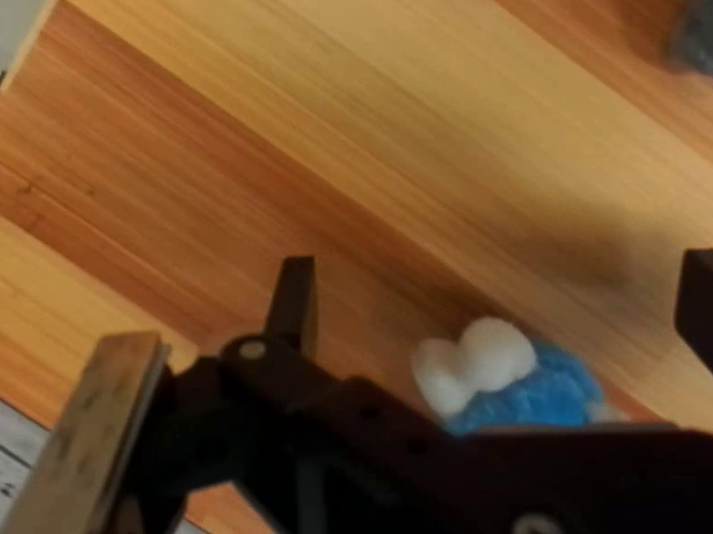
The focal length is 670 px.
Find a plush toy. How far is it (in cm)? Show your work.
Pixel: (498, 382)
Endpoints: (415, 380), (586, 368)
Span in the image = √((586 − 415)² + (380 − 368)²) = 171 px
Real span ≈ 4.4 cm
Depth = focal length × real span ÷ span in the image = 670 × 4.4 ÷ 171 = 17.2 cm
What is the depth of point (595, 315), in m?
0.18
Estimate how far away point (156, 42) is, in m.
0.17
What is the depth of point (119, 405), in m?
0.10
